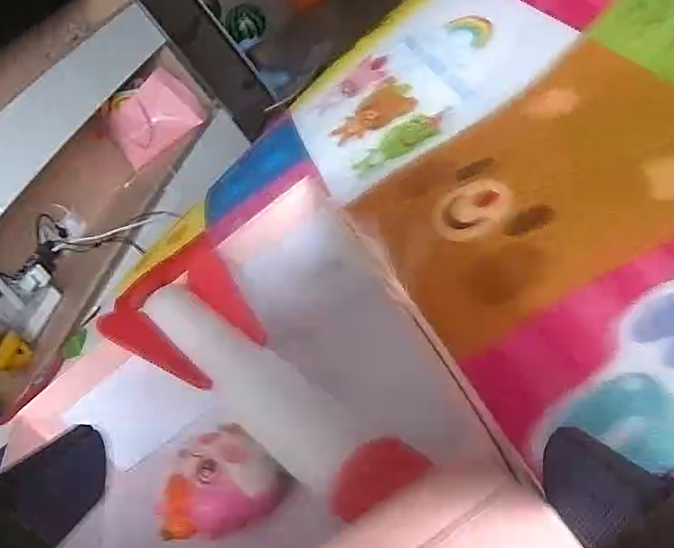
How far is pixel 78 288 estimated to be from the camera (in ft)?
5.585

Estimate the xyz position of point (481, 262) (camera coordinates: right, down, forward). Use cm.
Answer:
(6.4, -0.5, 29.4)

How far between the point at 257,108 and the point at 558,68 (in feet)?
7.708

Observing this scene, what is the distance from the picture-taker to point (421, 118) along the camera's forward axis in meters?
0.448

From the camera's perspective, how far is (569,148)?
32.4 centimetres

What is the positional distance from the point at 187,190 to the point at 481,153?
1817mm

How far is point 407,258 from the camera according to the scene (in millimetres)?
331

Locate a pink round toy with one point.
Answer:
(222, 488)

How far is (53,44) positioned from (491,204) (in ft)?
6.752

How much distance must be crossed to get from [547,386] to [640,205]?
0.099 m

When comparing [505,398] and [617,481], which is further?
[505,398]

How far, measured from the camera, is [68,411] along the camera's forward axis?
32.5cm

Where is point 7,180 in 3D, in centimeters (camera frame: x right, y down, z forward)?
(-81.9, -23.3, 153.0)

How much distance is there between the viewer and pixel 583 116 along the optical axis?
34.2cm

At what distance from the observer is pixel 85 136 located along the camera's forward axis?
85.16 inches

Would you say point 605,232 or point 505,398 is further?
point 605,232

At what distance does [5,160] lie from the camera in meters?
1.543

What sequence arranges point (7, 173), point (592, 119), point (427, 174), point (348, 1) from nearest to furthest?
point (592, 119) < point (427, 174) < point (7, 173) < point (348, 1)
